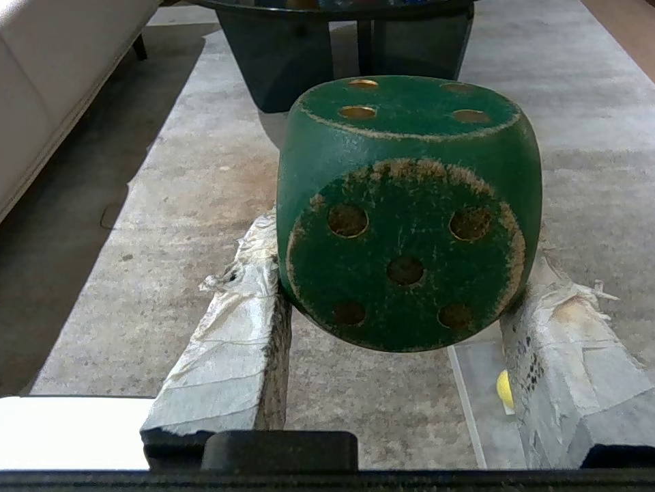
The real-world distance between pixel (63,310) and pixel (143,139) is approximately 60.1cm.
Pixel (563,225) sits 96.1cm from the camera.
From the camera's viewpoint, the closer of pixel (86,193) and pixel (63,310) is pixel (63,310).
